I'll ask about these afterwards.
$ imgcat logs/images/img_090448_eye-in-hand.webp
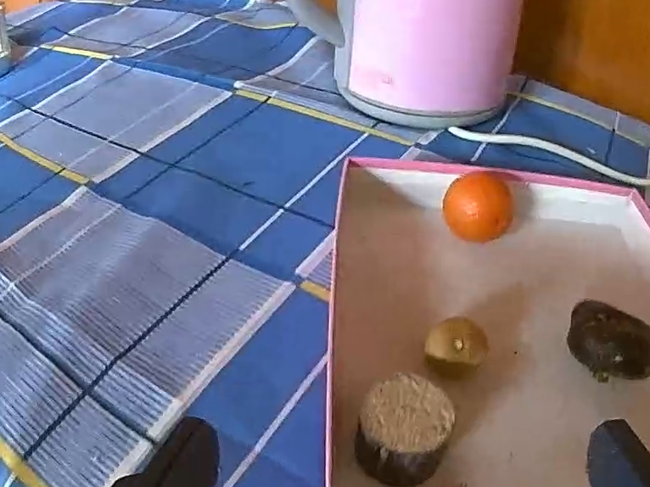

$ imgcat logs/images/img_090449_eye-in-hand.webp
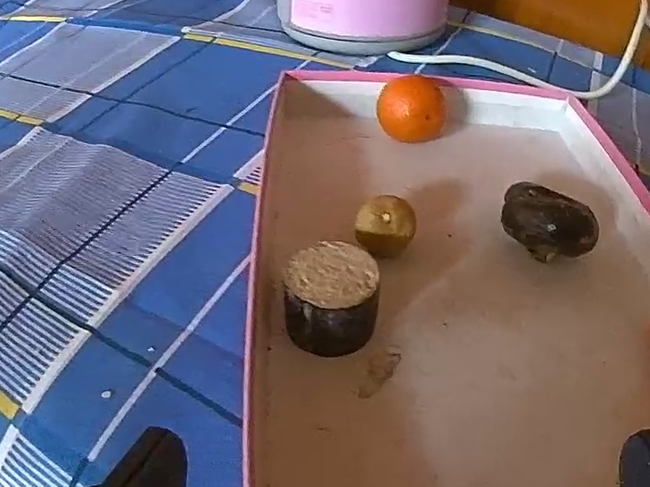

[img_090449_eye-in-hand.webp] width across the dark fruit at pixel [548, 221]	1.8 in
